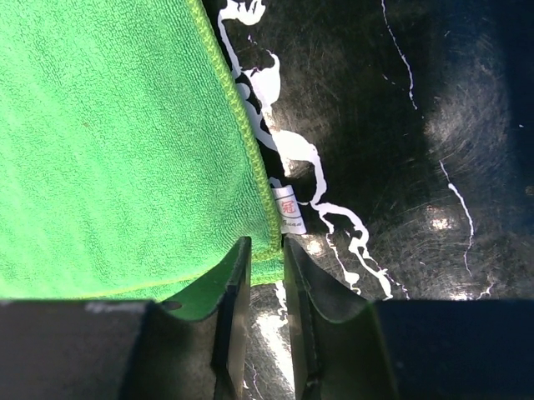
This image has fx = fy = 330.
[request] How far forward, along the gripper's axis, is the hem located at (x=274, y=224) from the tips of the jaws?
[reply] 1 centimetre or so.
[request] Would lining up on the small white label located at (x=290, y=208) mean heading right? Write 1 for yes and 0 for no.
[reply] 1
